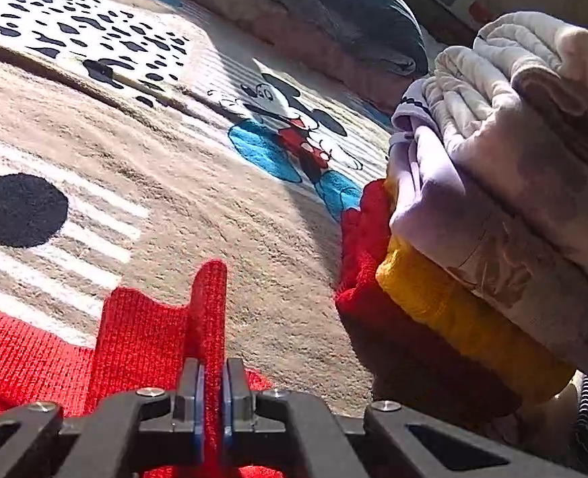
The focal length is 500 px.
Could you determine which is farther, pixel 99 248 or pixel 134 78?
pixel 134 78

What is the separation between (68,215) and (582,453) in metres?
0.449

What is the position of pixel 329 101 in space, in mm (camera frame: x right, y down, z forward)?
(66, -241, 869)

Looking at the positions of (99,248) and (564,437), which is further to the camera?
(564,437)

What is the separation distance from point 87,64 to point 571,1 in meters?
1.728

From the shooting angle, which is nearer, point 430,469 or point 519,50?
point 430,469

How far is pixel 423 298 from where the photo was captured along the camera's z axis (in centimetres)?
33.2

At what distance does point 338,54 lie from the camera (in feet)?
3.463

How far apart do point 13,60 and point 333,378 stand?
14.73 inches

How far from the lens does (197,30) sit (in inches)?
30.01

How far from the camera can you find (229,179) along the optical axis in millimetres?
430

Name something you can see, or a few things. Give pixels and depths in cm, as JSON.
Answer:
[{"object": "cartoon blanket", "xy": [77, 143], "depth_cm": 33.7}]

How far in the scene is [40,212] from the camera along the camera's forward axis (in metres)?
0.264

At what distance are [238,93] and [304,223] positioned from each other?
10.40 inches

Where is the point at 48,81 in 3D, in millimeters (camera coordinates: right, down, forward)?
(-207, -139, 381)

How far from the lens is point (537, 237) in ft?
0.989

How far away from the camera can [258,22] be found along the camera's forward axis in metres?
0.979

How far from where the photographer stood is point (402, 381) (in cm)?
35.1
